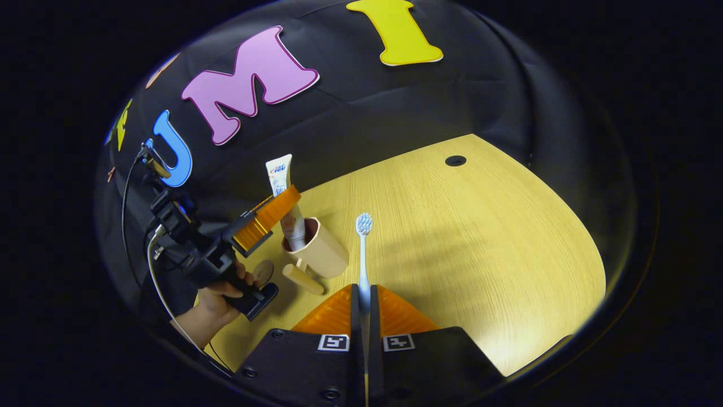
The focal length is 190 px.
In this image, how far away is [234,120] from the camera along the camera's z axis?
13.14 inches

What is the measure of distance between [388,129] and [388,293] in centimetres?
44.5

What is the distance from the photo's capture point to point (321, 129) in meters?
0.420

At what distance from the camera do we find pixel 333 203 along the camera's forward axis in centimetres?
48.5

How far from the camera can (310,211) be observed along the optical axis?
507mm

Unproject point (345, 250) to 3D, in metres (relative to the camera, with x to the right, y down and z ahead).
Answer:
(-0.030, 0.085, 0.315)

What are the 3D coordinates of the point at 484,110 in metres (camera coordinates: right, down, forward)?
(0.355, -0.320, 0.358)

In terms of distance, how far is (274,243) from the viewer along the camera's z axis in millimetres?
457

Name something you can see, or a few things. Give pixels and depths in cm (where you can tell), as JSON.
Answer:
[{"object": "tabletop", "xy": [480, 237], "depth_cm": 22.5}, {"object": "cup", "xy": [319, 251], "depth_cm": 25.2}, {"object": "toothbrush", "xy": [363, 249]}, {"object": "toothpaste", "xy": [281, 176]}]

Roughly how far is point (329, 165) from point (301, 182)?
12.1 cm

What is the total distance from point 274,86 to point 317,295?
0.511 metres

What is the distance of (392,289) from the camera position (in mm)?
229

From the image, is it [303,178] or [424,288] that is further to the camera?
[303,178]

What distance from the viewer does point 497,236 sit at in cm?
21.1

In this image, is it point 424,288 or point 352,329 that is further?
point 424,288

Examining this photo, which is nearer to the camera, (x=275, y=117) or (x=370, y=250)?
(x=370, y=250)

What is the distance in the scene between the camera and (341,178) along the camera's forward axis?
583 mm

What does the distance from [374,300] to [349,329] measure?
1.49 inches
